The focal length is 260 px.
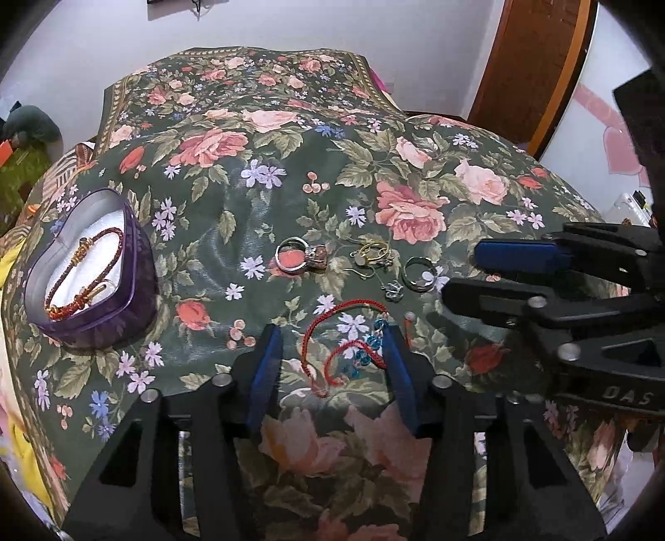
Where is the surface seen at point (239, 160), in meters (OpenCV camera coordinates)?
(-0.063, -0.071, 0.151)

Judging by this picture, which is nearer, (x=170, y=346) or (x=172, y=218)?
(x=170, y=346)

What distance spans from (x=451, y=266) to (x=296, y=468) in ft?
0.455

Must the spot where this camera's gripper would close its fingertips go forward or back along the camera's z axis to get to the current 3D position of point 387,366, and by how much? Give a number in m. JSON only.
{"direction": "back", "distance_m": 0.025}

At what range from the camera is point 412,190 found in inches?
7.22

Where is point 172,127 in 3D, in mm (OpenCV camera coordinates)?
(-145, -126, 170)

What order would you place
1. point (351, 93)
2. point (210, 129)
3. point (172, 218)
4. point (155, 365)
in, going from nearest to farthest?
1. point (155, 365)
2. point (172, 218)
3. point (210, 129)
4. point (351, 93)

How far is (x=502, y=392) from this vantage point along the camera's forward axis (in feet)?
0.330

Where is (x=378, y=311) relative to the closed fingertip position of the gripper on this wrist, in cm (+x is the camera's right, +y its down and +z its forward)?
(2.3, -1.2, 0.1)

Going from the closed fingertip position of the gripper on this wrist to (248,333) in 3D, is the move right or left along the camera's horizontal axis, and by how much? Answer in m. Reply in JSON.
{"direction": "left", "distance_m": 0.039}

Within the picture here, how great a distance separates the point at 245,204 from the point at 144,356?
105mm

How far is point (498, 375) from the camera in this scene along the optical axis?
0.349ft

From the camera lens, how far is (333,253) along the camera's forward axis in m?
0.153

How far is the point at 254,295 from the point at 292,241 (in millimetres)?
41

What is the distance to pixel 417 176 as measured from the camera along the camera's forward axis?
0.189 meters

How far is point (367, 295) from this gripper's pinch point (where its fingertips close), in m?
0.028

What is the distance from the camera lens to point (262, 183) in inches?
5.97

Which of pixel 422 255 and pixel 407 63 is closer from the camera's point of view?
pixel 422 255

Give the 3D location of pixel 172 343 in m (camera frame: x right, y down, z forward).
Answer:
(-0.078, 0.037, 0.102)

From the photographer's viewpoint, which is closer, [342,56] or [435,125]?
[435,125]

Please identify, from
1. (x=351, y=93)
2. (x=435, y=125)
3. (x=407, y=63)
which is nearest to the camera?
(x=435, y=125)

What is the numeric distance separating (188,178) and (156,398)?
137mm

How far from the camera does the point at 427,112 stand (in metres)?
1.683

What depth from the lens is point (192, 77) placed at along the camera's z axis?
0.410 metres

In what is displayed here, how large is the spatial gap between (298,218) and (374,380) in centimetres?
10.3

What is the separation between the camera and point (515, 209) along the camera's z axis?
0.146 m

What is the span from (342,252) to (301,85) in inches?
20.70
